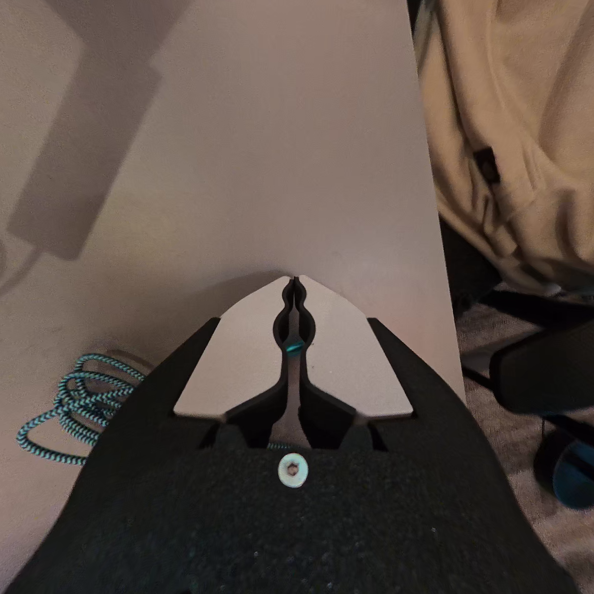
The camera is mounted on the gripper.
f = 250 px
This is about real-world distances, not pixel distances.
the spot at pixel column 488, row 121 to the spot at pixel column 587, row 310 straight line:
8 inches
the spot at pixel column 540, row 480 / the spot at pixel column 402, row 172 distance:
65 inches
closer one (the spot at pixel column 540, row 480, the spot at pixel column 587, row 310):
the spot at pixel column 587, row 310
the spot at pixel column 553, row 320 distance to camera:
13 inches
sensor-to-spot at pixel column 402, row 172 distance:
6 inches
